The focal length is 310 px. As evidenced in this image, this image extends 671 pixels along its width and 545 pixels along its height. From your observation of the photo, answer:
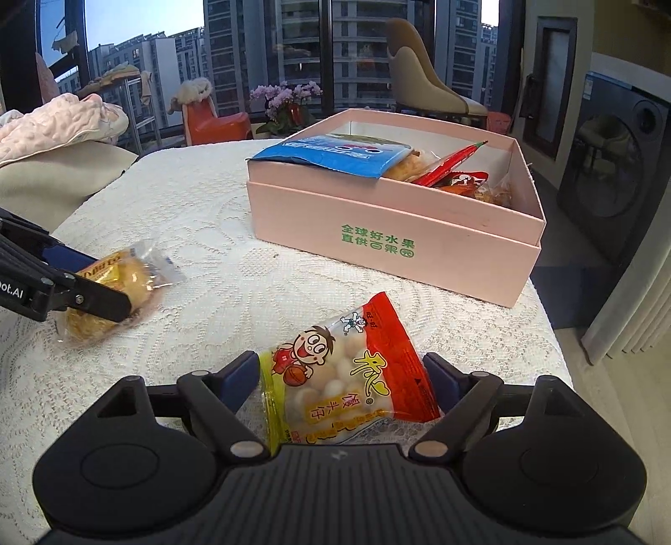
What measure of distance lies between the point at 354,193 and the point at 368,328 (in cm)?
8.4

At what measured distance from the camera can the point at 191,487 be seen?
4.2cm

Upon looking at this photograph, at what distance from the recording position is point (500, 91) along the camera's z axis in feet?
5.974

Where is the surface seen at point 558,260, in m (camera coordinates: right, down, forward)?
(0.916, -0.099, 1.094)

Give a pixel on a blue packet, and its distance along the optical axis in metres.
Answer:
[336,157], 0.193 metres

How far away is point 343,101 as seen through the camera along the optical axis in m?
1.970

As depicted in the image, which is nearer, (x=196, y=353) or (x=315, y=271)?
(x=196, y=353)

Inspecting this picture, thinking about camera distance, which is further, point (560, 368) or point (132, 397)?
point (560, 368)

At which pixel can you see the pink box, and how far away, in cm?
[394,235], 19.2 cm

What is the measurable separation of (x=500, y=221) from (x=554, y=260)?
123.3cm

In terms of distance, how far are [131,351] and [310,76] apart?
2.324m

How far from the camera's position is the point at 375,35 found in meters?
1.651

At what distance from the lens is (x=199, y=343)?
0.170 meters

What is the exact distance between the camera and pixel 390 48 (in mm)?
1365

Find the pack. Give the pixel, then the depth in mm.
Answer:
(139,278), 171 mm

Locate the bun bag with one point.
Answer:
(348, 377)

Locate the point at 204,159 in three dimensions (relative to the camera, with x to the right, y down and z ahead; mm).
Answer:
(-201, -181, 400)

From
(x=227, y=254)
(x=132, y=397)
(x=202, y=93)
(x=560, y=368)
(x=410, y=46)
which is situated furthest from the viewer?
(x=202, y=93)

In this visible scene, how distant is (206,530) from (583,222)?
5.893ft

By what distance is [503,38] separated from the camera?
5.081 ft

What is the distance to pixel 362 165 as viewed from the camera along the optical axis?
0.186 metres
